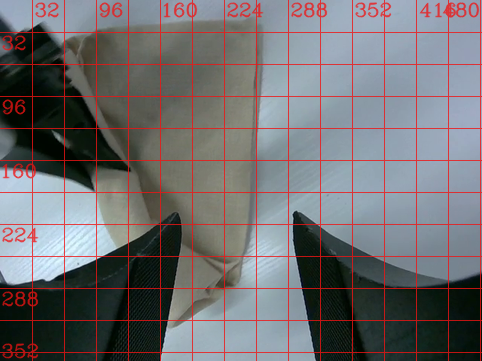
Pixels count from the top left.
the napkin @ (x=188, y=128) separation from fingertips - 121 mm
